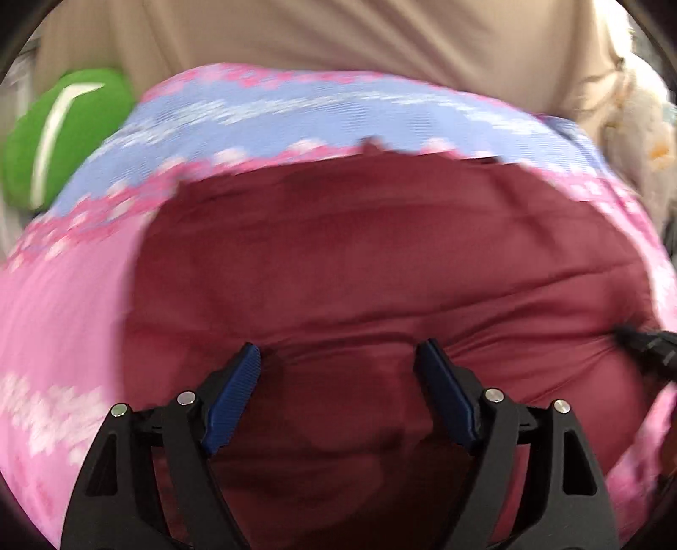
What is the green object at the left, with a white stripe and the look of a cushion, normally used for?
A cushion is normally used for providing soft support or decoration on a seat or bed.

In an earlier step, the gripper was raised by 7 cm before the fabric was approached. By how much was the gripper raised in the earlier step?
The gripper was raised by 7 cm.

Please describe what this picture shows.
A dark red piece of fabric is held in front of black gripper fingers with blue pads, above a pink and blue patterned cloth, with a green cushion-like object and a beige surface in the background.

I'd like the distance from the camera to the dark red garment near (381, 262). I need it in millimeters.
129

